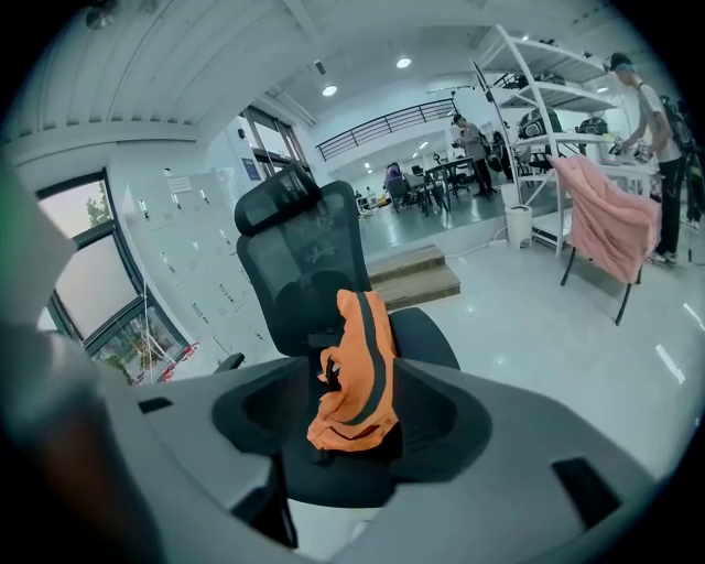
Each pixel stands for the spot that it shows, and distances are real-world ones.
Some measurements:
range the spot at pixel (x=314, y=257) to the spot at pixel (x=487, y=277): 1.40 m
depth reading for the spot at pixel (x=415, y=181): 2.33 m
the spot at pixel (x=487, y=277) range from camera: 1.16 m
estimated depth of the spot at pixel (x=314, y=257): 0.55 m
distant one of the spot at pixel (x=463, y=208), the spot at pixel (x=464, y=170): the spot at pixel (x=464, y=170)
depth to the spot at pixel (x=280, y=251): 0.58 m
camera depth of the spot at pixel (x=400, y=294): 1.30 m
